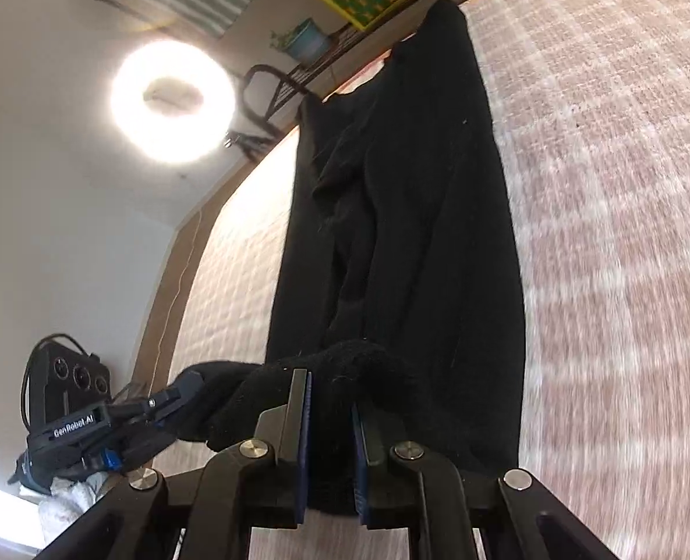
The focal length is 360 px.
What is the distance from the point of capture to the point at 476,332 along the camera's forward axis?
166 mm

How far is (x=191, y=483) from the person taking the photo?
0.223ft

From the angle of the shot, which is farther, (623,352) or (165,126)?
(165,126)

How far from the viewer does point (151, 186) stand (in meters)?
2.281

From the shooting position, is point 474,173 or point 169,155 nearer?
point 474,173

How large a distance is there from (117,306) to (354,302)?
268.1 cm

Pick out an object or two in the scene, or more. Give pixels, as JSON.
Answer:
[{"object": "blanket", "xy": [641, 231]}]

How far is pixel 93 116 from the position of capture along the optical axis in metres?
1.673

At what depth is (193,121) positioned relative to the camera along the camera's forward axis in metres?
0.670

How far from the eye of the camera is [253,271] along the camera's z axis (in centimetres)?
44.9

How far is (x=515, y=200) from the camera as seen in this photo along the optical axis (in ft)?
0.630

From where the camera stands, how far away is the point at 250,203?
579mm

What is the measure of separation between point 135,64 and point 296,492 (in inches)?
31.12

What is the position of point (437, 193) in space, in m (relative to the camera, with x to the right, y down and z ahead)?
(0.060, -0.056, 0.224)

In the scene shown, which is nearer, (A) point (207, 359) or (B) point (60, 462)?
(B) point (60, 462)

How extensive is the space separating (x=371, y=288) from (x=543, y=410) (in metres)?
0.129

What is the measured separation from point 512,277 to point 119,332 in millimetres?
2764

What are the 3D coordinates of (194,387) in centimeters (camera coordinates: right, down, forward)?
(-11.1, 8.0, 24.1)
